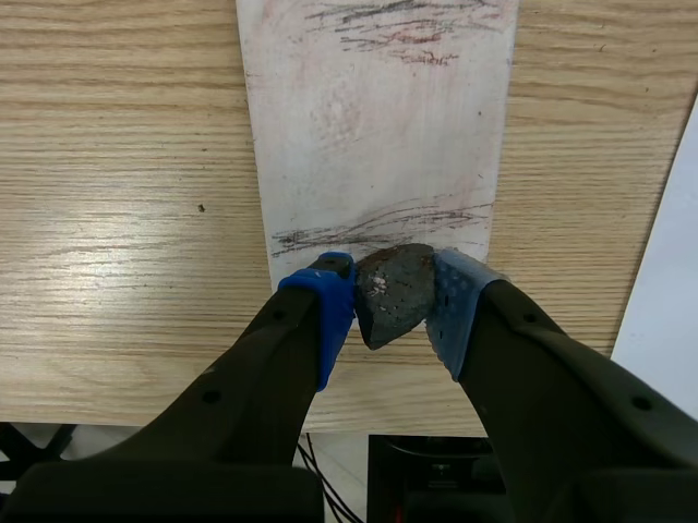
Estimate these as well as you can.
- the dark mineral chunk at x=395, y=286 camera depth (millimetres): 126
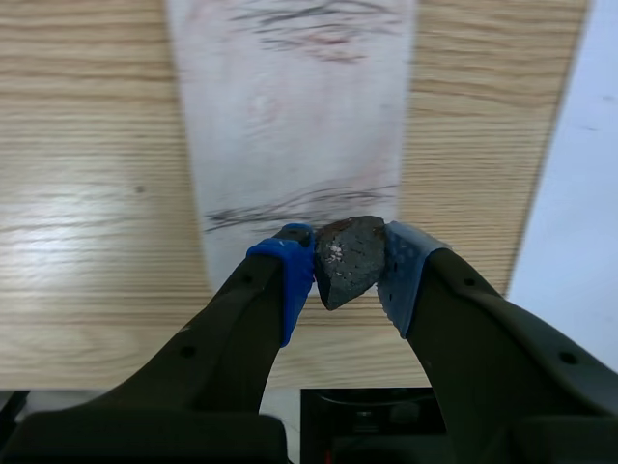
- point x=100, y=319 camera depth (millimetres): 150
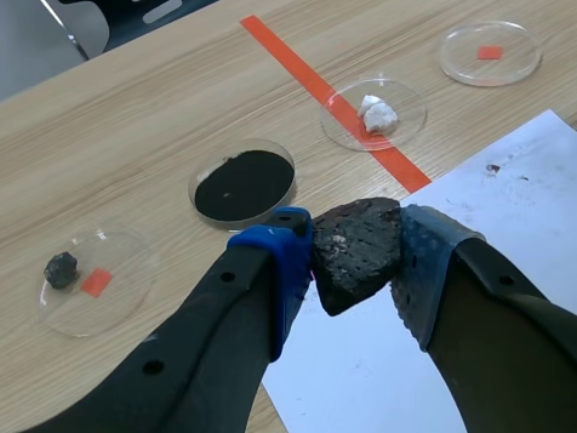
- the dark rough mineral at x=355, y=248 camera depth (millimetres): 141
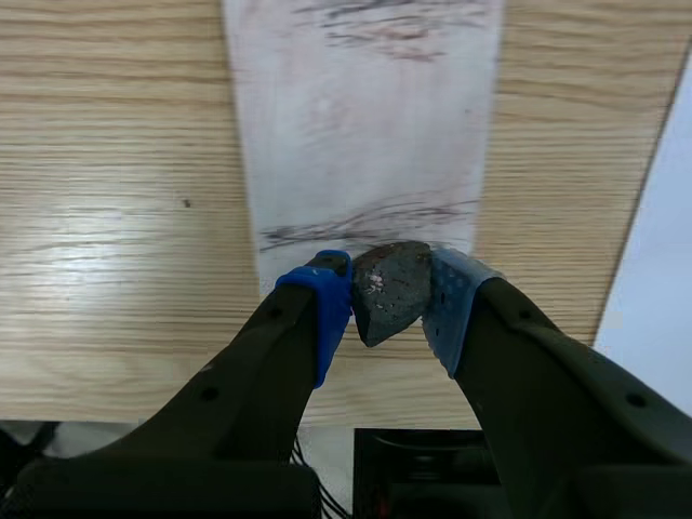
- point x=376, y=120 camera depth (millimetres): 102
